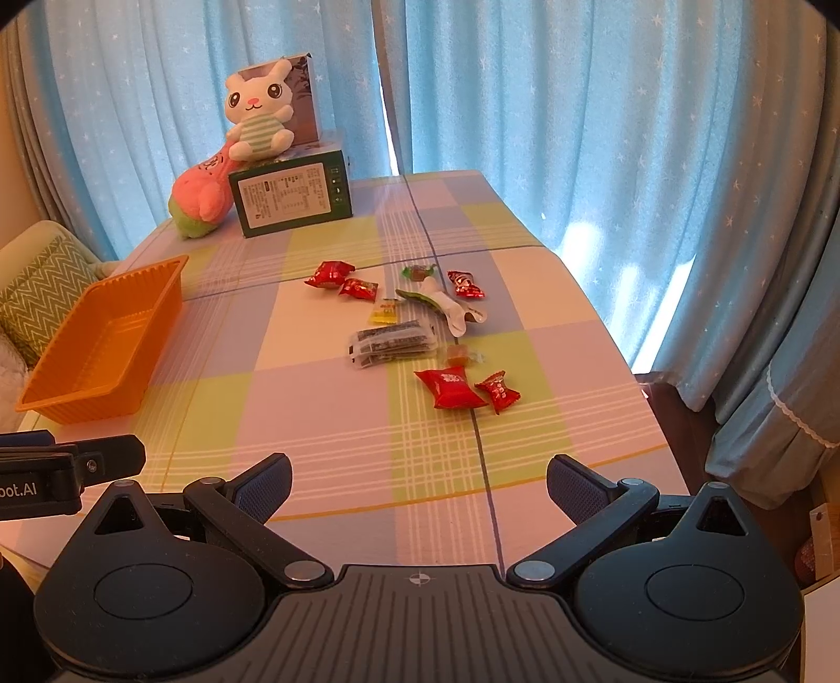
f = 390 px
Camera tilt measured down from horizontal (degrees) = 42
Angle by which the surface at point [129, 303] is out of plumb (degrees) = 16
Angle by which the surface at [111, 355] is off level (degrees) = 1
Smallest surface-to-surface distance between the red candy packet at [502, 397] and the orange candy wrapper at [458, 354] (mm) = 34
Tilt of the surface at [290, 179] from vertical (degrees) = 4
